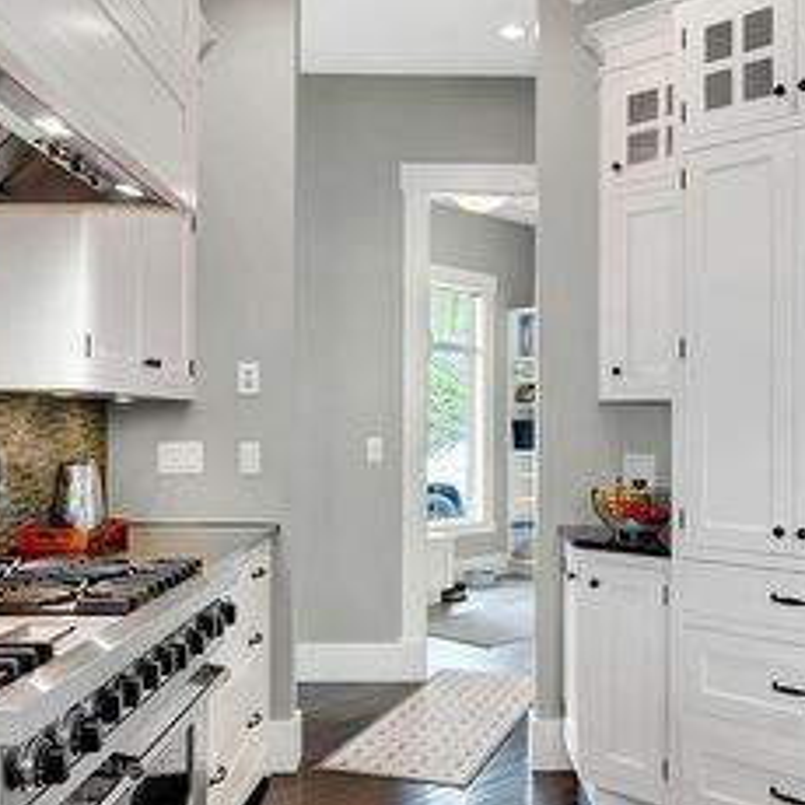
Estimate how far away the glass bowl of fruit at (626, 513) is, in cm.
343.4
